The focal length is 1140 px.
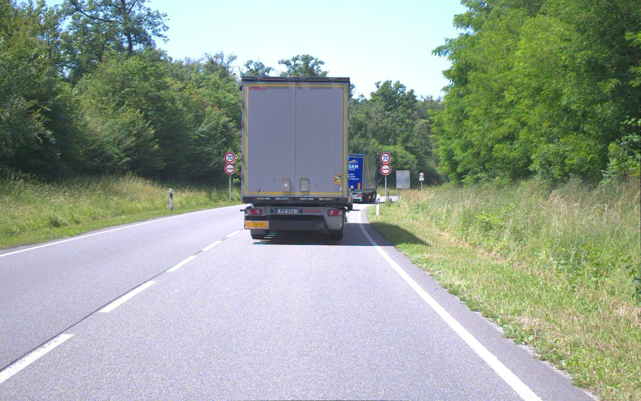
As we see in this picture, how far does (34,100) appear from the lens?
46285 mm

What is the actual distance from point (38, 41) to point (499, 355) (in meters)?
48.3

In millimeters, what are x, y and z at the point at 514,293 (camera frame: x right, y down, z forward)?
(2612, 1282, 15264)

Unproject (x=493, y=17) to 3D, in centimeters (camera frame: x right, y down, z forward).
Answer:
(832, -842, 5426)

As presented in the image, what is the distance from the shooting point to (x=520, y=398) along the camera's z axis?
26.6ft

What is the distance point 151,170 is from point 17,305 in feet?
206

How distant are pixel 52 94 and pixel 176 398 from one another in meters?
48.9

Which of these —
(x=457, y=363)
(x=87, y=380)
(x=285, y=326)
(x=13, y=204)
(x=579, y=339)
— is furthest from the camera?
(x=13, y=204)

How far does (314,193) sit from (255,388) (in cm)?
1805

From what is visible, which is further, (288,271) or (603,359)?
(288,271)

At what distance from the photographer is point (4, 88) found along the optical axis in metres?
46.7

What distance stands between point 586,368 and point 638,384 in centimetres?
69

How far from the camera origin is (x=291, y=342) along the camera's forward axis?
1074cm

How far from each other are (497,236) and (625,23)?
8.04 meters

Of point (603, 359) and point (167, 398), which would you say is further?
point (603, 359)

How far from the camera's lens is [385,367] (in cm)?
948

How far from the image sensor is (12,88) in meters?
47.0

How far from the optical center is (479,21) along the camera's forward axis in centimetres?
5441

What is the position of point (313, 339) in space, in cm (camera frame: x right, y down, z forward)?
(-5, 136, 1098)

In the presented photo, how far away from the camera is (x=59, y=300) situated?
14.5m

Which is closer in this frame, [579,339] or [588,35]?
[579,339]

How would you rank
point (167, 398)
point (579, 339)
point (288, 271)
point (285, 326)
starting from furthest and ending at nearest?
point (288, 271), point (285, 326), point (579, 339), point (167, 398)

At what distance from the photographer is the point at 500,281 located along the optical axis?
17418 mm
